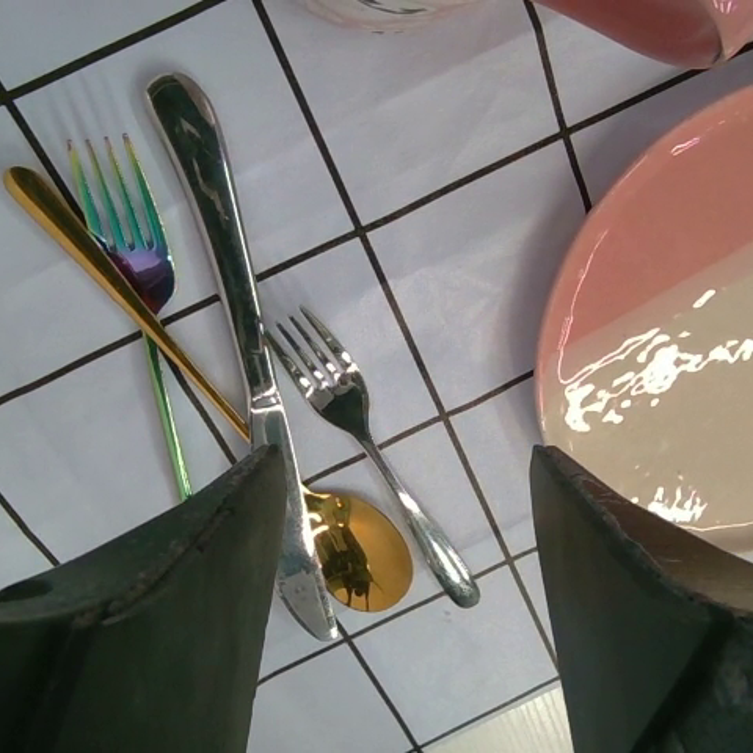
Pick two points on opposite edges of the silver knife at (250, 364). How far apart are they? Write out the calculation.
True span ≈ 23.4 cm
Edge pixels: (173, 74), (324, 639)
Apparent span = √((324 - 173)² + (639 - 74)²) = 585 px
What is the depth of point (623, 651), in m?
0.083
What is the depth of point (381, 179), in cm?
23.3
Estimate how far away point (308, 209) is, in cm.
23.2
